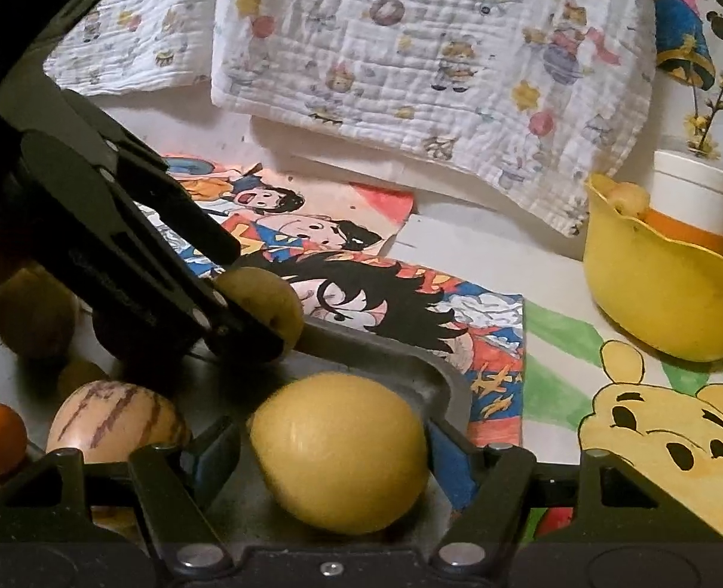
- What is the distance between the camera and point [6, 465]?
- 5.0 inches
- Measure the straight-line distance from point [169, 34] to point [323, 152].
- 10.3 inches
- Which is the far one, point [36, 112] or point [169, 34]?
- Point [169, 34]
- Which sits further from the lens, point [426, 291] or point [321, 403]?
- Point [426, 291]
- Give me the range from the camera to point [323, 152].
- 19.2 inches
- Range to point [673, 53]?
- 12.8 inches
